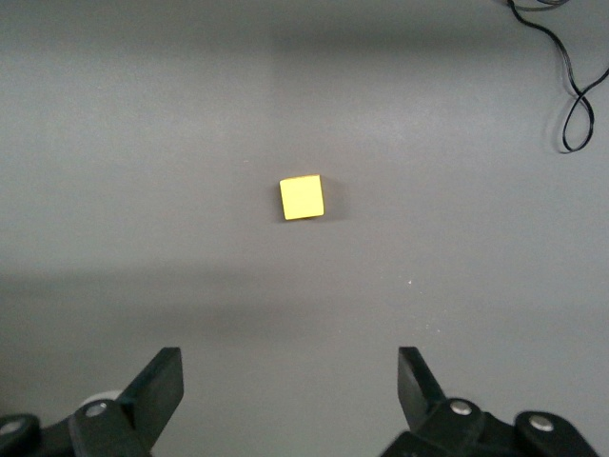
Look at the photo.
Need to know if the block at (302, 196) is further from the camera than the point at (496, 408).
no
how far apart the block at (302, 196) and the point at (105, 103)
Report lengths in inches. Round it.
about 12 in
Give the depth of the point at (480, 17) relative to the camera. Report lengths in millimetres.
about 464 mm
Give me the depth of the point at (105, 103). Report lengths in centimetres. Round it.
about 50 cm
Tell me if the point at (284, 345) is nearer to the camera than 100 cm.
yes
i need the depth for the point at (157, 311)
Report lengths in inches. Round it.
about 21 in
